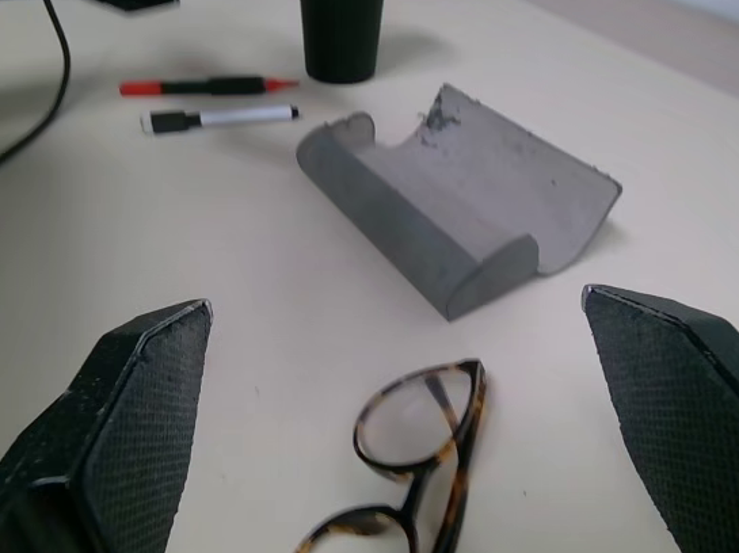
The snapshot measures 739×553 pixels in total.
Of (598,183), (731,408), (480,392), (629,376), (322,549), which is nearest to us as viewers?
(731,408)

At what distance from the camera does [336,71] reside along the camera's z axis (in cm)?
42.3

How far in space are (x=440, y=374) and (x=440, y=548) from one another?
0.07 metres

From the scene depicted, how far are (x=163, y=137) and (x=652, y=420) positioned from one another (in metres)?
0.35

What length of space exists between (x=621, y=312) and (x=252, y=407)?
0.15m

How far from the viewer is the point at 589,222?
0.925 ft

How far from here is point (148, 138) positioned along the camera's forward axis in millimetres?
351

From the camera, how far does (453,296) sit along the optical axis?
233mm

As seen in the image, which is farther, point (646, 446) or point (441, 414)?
point (441, 414)

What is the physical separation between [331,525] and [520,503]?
63 mm

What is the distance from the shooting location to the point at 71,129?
35.7 cm

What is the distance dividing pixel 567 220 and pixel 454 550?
188 mm

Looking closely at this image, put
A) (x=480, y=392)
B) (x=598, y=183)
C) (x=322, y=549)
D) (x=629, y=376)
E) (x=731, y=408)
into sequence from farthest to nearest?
(x=598, y=183) → (x=480, y=392) → (x=322, y=549) → (x=629, y=376) → (x=731, y=408)

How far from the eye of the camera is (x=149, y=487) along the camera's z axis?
0.07 meters

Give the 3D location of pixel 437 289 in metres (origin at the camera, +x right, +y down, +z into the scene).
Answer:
(0.030, 0.006, 0.241)

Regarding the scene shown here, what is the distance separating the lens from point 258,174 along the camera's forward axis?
32.7 cm

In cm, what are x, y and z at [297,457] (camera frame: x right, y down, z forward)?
(-2.5, 6.4, 18.6)

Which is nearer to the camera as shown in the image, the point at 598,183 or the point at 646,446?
the point at 646,446

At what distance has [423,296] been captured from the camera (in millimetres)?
253

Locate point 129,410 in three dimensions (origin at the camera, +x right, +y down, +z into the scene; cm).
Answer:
(-3.0, 1.7, 6.5)

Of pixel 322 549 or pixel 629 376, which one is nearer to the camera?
pixel 629 376

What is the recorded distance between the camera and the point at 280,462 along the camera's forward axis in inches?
7.27

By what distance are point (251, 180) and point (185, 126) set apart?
0.08 m
